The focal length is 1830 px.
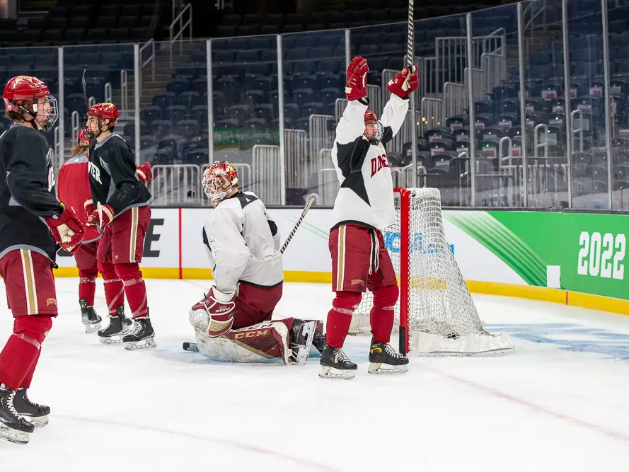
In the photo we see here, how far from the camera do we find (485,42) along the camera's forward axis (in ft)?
57.3

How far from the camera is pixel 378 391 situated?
27.5 ft

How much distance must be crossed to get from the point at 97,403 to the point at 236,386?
0.87 metres

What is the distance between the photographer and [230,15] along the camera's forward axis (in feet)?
102

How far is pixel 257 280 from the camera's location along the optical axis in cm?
947

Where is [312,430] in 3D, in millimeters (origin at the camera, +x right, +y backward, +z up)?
(-8, -6906, -736)

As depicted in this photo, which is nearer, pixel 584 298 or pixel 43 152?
pixel 43 152

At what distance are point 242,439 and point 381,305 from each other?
2.77m

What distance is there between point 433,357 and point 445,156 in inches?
306

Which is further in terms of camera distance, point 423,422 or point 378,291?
point 378,291

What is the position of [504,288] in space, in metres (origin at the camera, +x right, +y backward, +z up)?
(1.67, -16.06, -0.46)

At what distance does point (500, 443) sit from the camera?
6.50m

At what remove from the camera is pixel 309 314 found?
45.7 ft

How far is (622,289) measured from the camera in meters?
13.4

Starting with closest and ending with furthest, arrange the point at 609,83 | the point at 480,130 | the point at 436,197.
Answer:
the point at 436,197, the point at 609,83, the point at 480,130

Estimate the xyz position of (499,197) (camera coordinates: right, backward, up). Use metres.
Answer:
(1.69, -16.64, 0.35)

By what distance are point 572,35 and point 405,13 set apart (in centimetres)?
1497

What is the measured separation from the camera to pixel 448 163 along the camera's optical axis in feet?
58.5

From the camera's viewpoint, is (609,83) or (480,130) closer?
(609,83)

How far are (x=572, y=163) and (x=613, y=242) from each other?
69.3 inches

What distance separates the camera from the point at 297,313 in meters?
14.0

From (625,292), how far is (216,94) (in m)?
8.49

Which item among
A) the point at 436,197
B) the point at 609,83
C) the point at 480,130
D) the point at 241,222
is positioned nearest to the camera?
the point at 241,222
